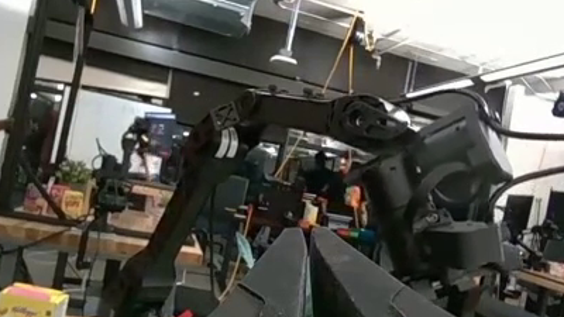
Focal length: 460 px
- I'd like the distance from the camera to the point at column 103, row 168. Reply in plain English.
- The estimated depth of the point at column 103, row 168 from the camera is 197 cm.
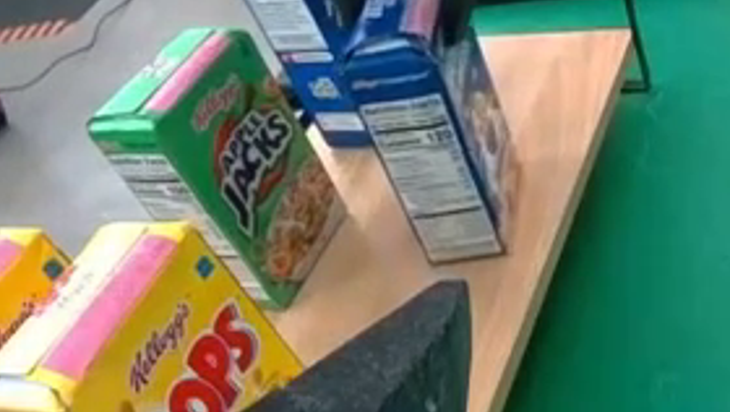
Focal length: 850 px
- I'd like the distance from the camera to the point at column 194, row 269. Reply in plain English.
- The estimated depth of the point at column 194, row 269 from the camera is 31 cm.
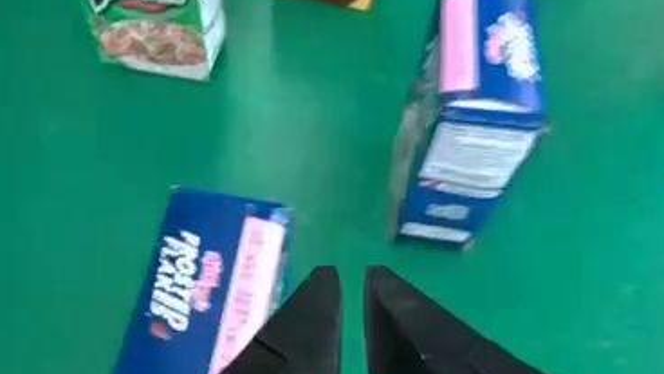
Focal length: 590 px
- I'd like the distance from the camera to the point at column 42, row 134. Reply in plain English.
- The estimated depth of the point at column 42, row 134 from the camera is 35 cm.
